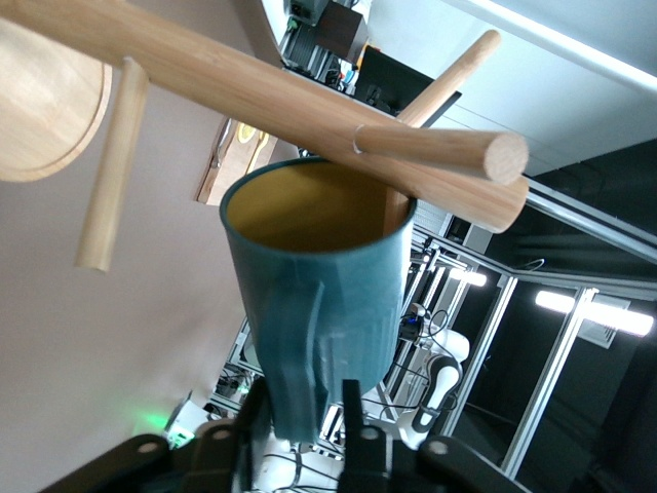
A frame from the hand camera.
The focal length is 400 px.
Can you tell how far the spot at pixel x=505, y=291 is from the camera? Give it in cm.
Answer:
188.7
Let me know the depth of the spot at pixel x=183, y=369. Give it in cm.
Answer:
109.1
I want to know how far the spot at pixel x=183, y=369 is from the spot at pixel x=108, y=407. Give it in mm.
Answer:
437
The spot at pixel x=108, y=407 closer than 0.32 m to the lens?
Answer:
nope
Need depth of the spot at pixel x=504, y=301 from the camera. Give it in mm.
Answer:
1870
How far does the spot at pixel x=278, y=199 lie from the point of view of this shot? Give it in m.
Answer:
0.175
